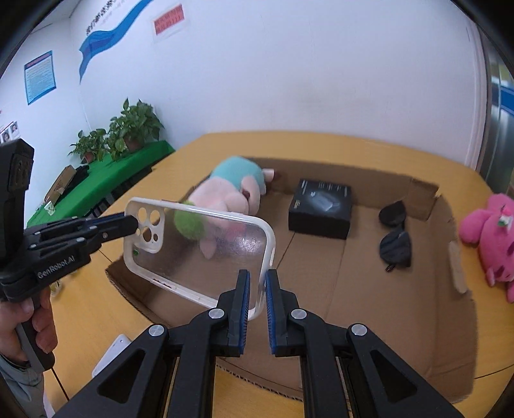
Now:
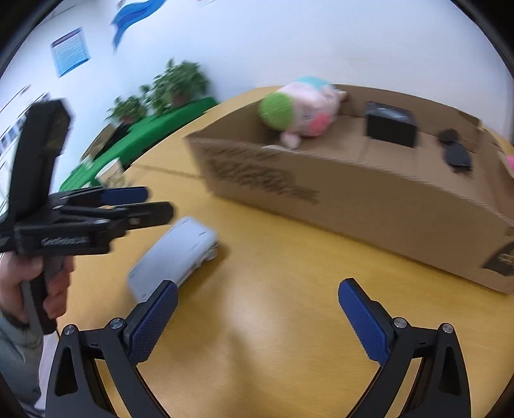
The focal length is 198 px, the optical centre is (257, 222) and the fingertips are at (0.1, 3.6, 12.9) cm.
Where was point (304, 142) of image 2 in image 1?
[219, 249]
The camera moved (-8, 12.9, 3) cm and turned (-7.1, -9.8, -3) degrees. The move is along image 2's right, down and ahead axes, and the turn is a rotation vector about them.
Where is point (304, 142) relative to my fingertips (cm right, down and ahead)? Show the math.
In image 1: (219, 249)
Lens distortion: too large to triangulate
Depth ≈ 30.1 cm
Right of the camera ≈ 7.7 cm
Down from the camera ≈ -13.3 cm
Offset = (right, down, depth) - fingertips = (7.7, -13.3, 30.1) - (0.1, 3.6, 12.9) = (7.6, -16.9, 17.2) cm
Between the fingers? no
